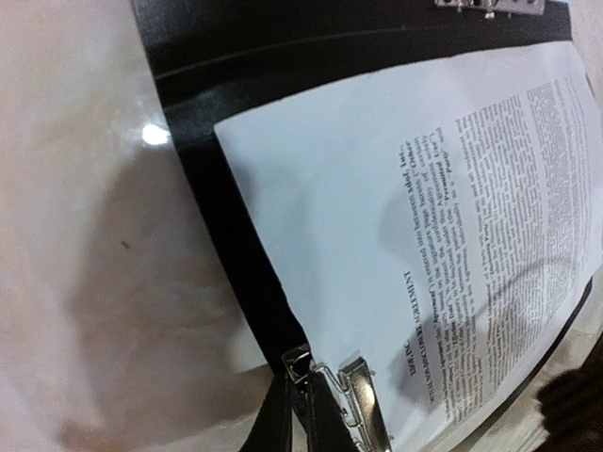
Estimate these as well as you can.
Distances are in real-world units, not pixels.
What's the length of the vector from pixel (389, 357) to pixel (400, 78)? Roughly is fine.
Answer:
Just about 10 centimetres.
How far back from the lens is pixel (416, 216)? Roughly is fine.
Answer:
The depth is 11 centimetres.
How far back from the lens is pixel (354, 154)? Roughly is fine.
Answer:
Somewhere near 9 centimetres.
What's the camera's distance to pixel (400, 78)? Roughly is fine.
Answer:
Its depth is about 10 centimetres.
Report the depth value at pixel (247, 204). Roughly is fine.
Answer:
Roughly 8 centimetres from the viewpoint.
how far is it pixel (416, 216) to pixel (111, 40)
Roughly is fine.
Answer:
I'd say 11 centimetres.
what's the real distance pixel (354, 154) to pixel (153, 293)
Roughly is fine.
Answer:
~7 centimetres
Would you say pixel (111, 40) lies more than 3.9 centimetres from where the camera is? Write 1 for yes and 0 for no.
Answer:
1
